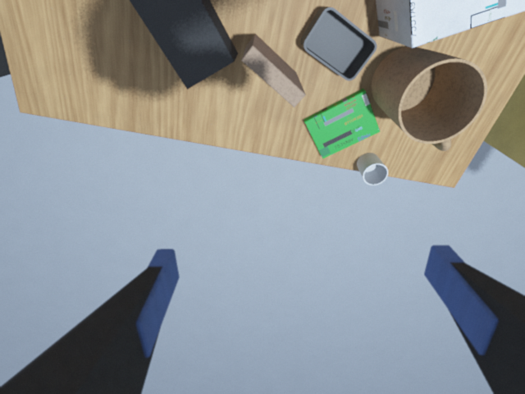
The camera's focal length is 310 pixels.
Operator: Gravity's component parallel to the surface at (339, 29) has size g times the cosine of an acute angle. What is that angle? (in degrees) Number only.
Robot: 90
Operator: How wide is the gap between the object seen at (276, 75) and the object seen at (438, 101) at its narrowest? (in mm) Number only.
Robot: 93
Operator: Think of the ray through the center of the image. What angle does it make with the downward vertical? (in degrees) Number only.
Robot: 33
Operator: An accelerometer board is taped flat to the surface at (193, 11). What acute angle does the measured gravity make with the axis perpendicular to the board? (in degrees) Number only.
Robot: 0
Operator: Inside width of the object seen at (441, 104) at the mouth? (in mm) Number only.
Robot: 77
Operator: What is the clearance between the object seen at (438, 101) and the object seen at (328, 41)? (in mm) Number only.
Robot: 24
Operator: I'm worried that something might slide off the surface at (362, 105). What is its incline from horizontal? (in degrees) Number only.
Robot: 0
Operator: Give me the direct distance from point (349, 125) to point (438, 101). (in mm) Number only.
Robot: 104
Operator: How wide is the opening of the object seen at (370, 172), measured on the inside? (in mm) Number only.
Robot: 30
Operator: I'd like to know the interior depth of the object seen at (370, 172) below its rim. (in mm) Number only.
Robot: 35
